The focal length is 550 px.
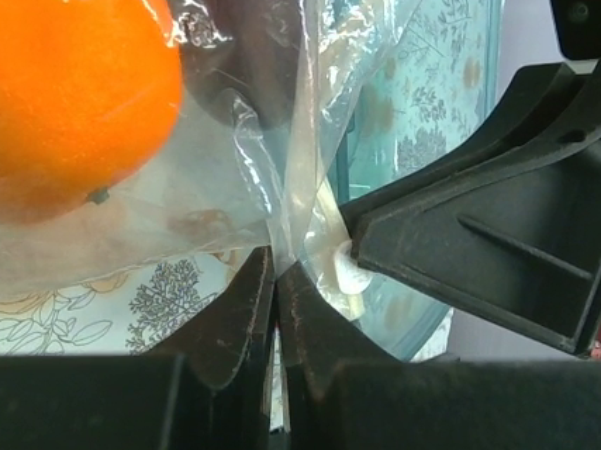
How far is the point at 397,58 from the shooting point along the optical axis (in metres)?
0.464

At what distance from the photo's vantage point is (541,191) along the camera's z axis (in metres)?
0.180

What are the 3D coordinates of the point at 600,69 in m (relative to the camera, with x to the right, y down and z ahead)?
(0.104, -0.054, 0.190)

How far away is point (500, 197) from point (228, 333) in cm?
11.4

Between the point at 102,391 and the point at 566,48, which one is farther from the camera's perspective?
the point at 566,48

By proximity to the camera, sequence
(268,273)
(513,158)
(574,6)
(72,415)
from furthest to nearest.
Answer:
(574,6) > (513,158) > (268,273) > (72,415)

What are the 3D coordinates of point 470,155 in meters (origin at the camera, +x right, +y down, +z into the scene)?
(0.057, -0.024, 0.187)

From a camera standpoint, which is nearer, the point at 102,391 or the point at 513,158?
the point at 102,391

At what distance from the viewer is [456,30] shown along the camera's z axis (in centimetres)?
58.8

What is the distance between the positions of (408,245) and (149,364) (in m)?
0.131

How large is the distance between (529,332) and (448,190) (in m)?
0.052

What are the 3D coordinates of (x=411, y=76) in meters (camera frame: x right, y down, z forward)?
(0.100, -0.134, 0.496)

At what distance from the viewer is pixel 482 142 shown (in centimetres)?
19.5

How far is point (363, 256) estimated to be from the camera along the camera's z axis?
152 mm

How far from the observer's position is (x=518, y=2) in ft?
2.536

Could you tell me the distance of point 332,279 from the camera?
0.499ft

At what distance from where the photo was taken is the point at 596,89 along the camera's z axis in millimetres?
185

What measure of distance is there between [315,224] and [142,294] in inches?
5.53

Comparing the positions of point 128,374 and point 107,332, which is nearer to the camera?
point 128,374

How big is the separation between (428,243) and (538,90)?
0.285ft

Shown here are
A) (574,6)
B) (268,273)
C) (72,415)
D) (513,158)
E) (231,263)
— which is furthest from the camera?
(231,263)

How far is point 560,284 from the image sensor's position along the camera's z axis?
0.179 meters

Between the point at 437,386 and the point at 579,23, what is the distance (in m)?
0.238
